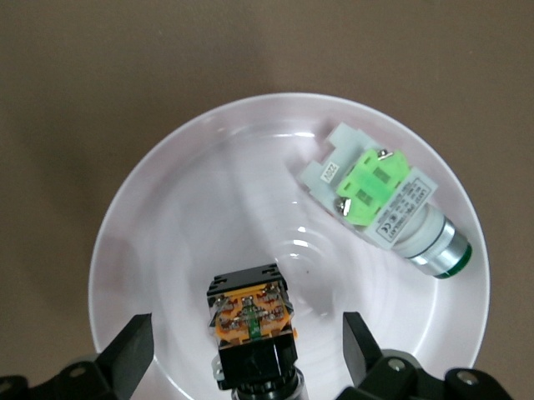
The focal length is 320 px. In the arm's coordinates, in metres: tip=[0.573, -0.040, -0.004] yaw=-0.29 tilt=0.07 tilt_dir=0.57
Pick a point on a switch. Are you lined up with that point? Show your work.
Switch: pixel (250, 321)
Where the gripper would land: (247, 318)
Gap right in the picture: about 0.002 m
Gap up in the picture: about 0.010 m
Picture right, in the arm's axes = (cos(yaw), sin(yaw)) = (cos(-0.29), sin(-0.29)) = (0.958, -0.286)
Picture up, in the arm's axes = (-sin(yaw), cos(yaw)) = (0.286, 0.958)
Move = gap right * picture right + gap up * picture up = 0.002 * (0.958, -0.286) + 0.010 * (0.286, 0.958) = (0.005, 0.009) m
Target = tip + move = (0.573, -0.040) + (0.005, 0.009) = (0.578, -0.031) m
Length of the move = sqrt(0.005^2 + 0.009^2) = 0.010 m
Lined up (within 0.02 m)? 0.010 < 0.02, so yes
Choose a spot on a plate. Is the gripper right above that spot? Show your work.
Plate: pixel (192, 208)
Where the gripper would land: (247, 318)
Gap right in the picture: about -0.025 m
Gap up in the picture: about 0.057 m
Picture right, in the arm's axes = (cos(yaw), sin(yaw)) = (cos(-0.29), sin(-0.29)) = (0.958, -0.286)
Picture up, in the arm's axes = (-sin(yaw), cos(yaw)) = (0.286, 0.958)
Move = gap right * picture right + gap up * picture up = -0.025 * (0.958, -0.286) + 0.057 * (0.286, 0.958) = (-0.008, 0.062) m
Target = tip + move = (0.573, -0.040) + (-0.008, 0.062) = (0.565, 0.022) m
Length of the move = sqrt((-0.008)^2 + 0.062^2) = 0.063 m
Lined up (within 0.02 m)? 0.063 >= 0.02, so no
